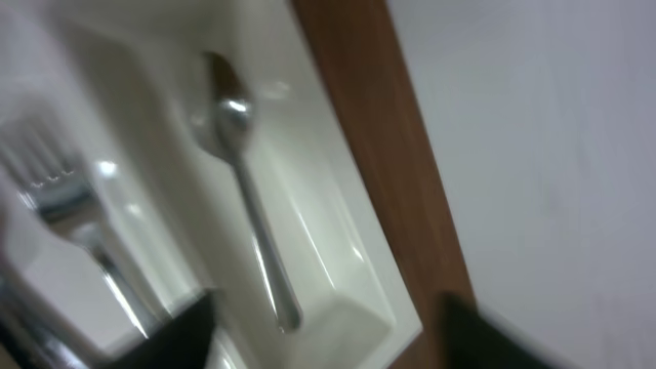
Suppose the picture is spun 180°: on which side of the metal spoon at (219, 133) does the fork at (39, 160) land, left or right? Answer: Right.
If a robot asked for the item further right, in the camera's view, chose wrongly, which did it take, the fork at (39, 160) or the metal spoon at (219, 133)? Answer: The fork.
